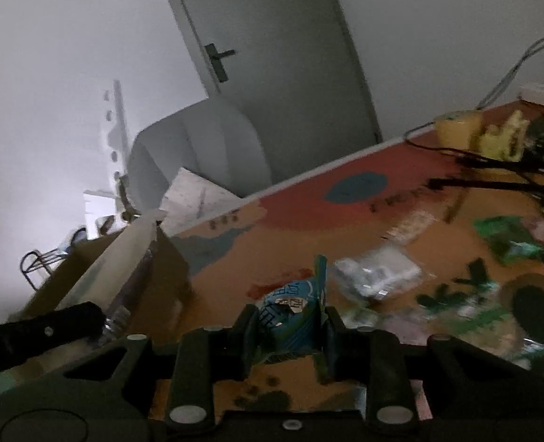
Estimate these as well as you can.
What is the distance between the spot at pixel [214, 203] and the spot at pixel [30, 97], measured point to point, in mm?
approximately 1590 mm
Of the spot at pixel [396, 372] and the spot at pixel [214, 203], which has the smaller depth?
the spot at pixel [396, 372]
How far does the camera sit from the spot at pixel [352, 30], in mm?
approximately 1716 mm
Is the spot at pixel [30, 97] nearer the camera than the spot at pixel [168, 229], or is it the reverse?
the spot at pixel [168, 229]
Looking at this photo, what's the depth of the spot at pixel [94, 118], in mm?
approximately 1815 mm
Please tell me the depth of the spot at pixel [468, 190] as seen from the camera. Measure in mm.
approximately 377 mm
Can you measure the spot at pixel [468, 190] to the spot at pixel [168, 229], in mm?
approximately 915 mm
